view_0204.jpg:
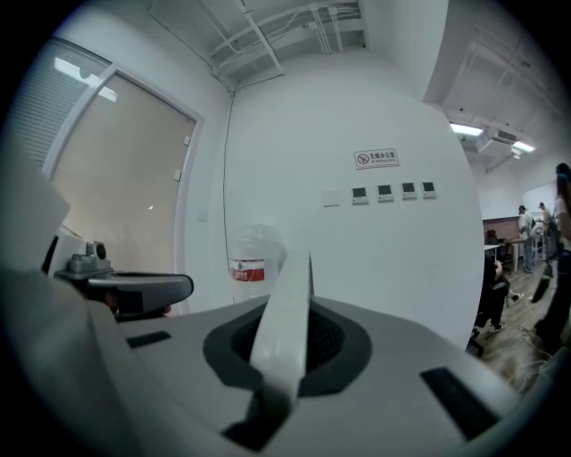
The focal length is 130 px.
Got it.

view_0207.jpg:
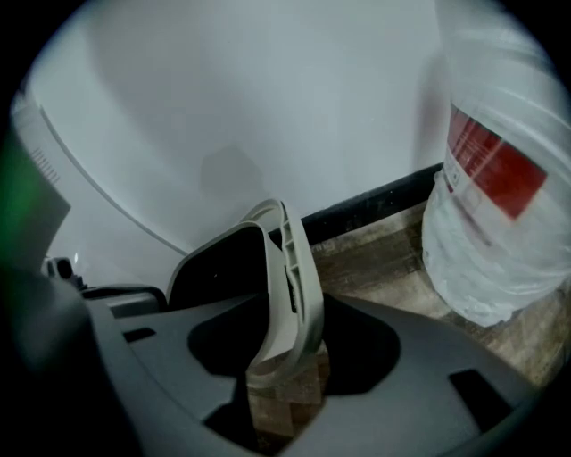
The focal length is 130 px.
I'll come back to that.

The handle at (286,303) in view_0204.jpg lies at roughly 2.8 inches from the camera.
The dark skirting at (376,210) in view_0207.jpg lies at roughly 10.8 inches from the camera.
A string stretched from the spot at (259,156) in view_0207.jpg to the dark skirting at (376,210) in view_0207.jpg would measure 10.6 inches.
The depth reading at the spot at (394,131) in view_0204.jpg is 23.4 inches.
